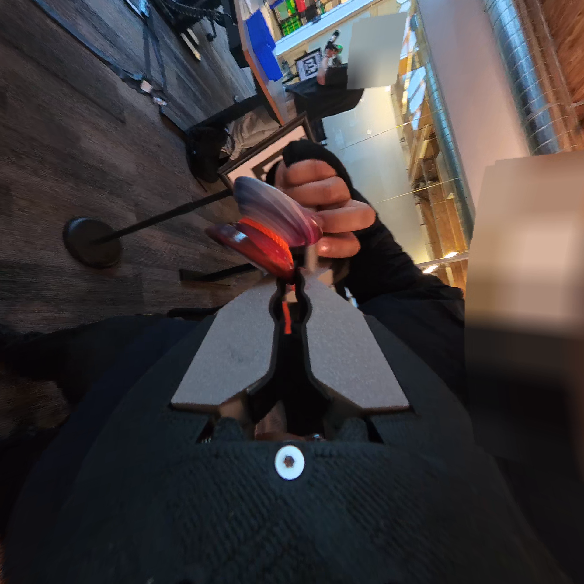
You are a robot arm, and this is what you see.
Going by depth from the camera, is the spot at pixel column 144, row 363 the nearer one relative to the spot at pixel column 106, row 15? Yes or no?
Yes.
Estimate the camera's range to the spot at pixel column 192, row 133. Use feet. Leave out the unit.
6.2
Work out whether the spot at pixel column 169, row 8 or the spot at pixel column 26, row 137 is the more distant one.
spot at pixel column 169, row 8
In terms of depth, which comes first from the camera: the spot at pixel column 45, row 568 or the spot at pixel column 175, row 61?
spot at pixel column 45, row 568
